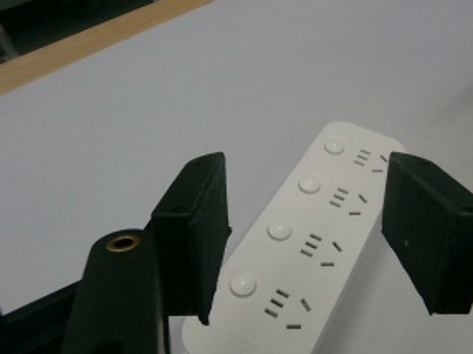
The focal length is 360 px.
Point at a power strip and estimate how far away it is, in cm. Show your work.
Pixel: (303, 263)
Edge pixels: (242, 240), (341, 289)
Size in pixels = sqrt((341 - 242)^2 + (289 - 240)^2) = 110 px
Real size: about 6.8 cm
Depth = focal length * real size / size in pixels = 360 * 6.8 / 110 = 22.3 cm
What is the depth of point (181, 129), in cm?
33.7
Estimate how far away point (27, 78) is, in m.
0.414
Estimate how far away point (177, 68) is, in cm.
40.0
